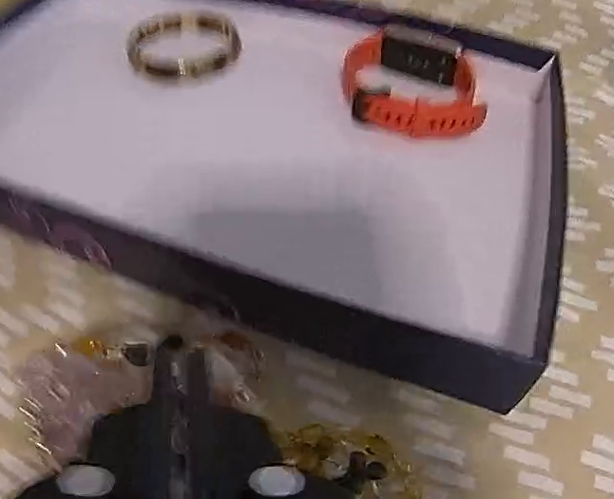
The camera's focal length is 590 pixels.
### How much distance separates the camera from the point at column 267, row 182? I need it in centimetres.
23.7 centimetres

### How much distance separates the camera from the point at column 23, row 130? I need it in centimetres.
25.3 centimetres

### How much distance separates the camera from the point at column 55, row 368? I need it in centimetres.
17.4 centimetres

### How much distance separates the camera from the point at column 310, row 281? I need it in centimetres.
20.5 centimetres

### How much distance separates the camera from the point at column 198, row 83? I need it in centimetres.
28.1 centimetres

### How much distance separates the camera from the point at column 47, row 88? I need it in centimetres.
27.6 centimetres

